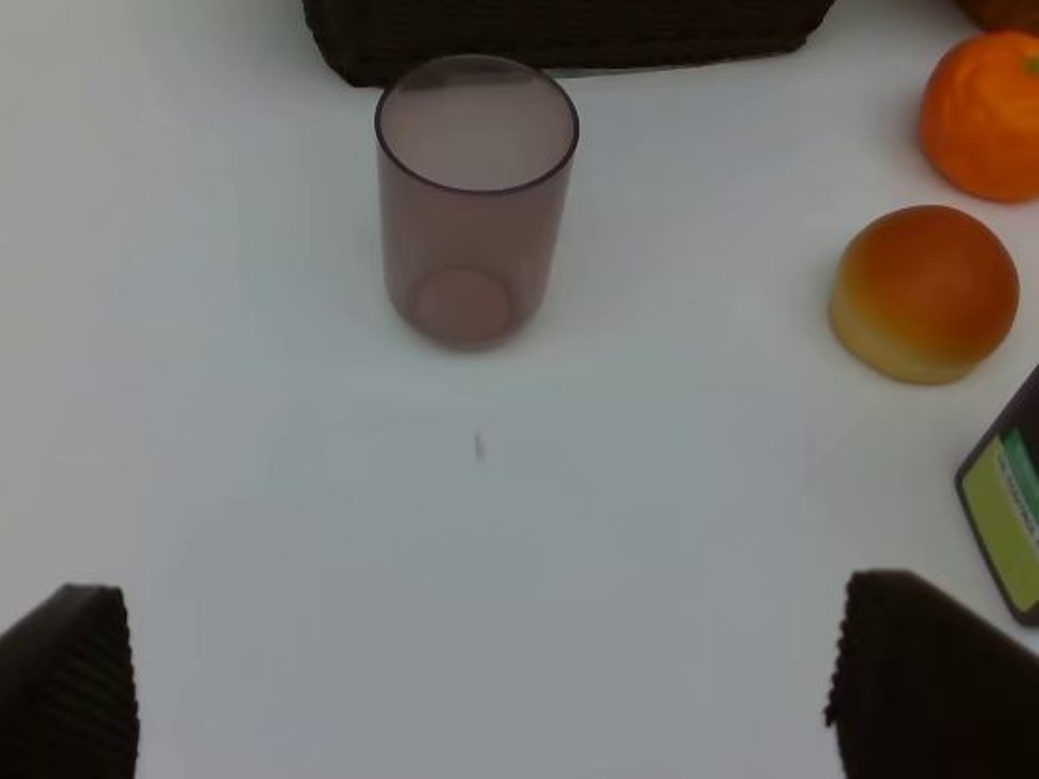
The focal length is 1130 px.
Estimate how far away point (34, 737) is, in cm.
9.8
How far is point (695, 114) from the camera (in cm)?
52.4
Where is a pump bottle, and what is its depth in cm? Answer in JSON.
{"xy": [1006, 509], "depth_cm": 36.6}
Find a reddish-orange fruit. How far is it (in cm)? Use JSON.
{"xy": [987, 118], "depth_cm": 47.0}
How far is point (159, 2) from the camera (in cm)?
55.3
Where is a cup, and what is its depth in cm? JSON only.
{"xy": [475, 194], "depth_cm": 35.2}
